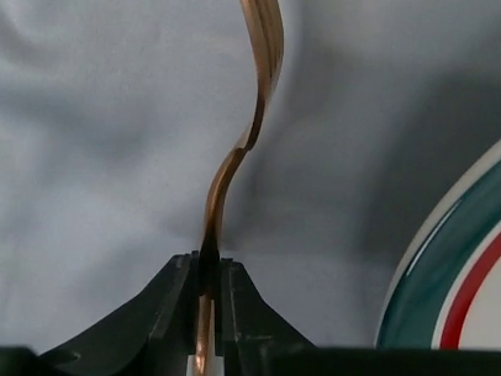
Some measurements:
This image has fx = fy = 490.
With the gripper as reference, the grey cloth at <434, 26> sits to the right.
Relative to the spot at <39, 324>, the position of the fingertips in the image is higher.
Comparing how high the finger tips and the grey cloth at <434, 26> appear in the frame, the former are lower.
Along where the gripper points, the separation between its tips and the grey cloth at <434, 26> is 3 cm.
